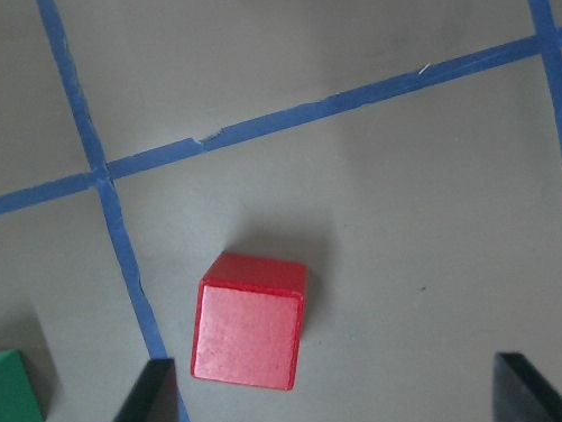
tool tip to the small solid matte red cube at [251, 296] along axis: 8 centimetres
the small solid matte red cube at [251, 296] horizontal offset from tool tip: left: 3 centimetres
